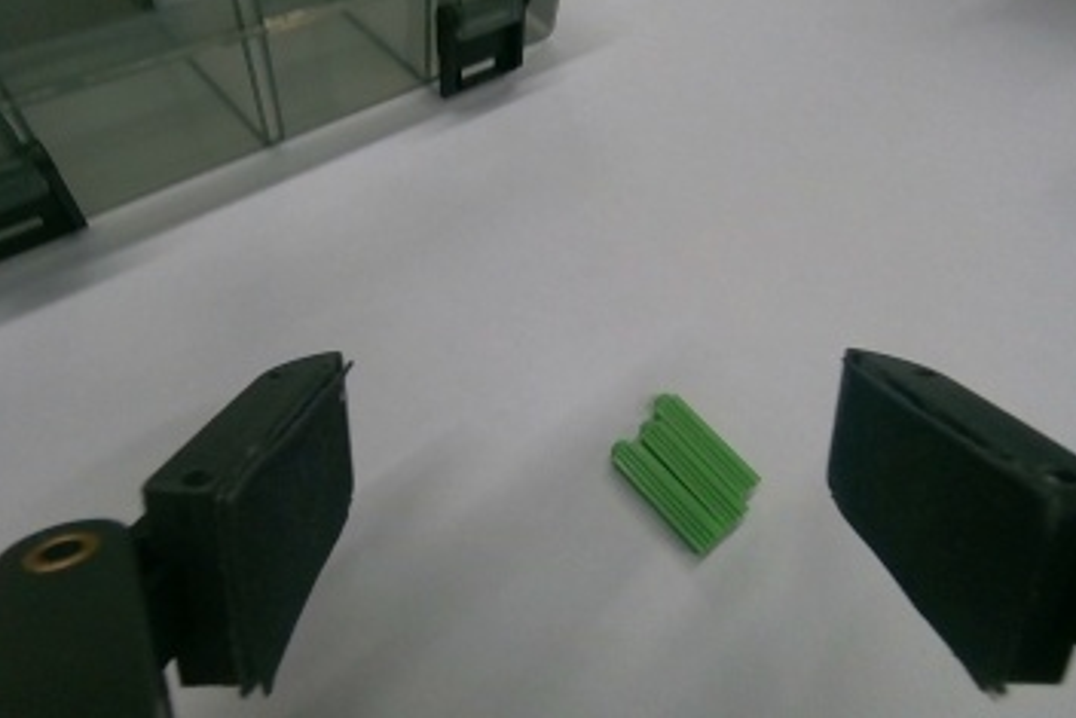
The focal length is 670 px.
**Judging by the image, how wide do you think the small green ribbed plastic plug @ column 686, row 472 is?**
~25 mm.

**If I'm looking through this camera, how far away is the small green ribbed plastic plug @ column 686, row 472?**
~130 mm.

